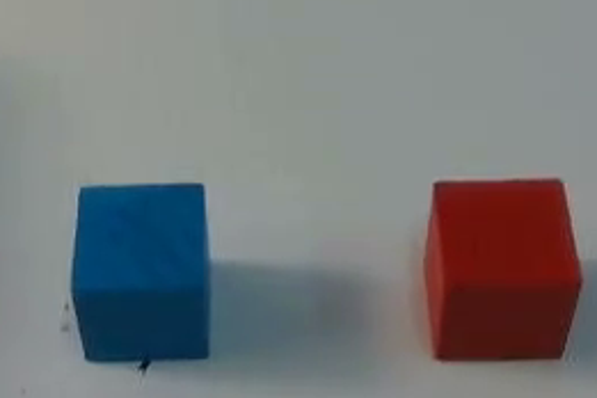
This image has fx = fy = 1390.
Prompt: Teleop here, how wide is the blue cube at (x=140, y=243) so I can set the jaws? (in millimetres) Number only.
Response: 49

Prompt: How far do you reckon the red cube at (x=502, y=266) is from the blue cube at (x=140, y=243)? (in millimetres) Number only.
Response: 131

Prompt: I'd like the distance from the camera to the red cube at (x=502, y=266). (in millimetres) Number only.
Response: 498

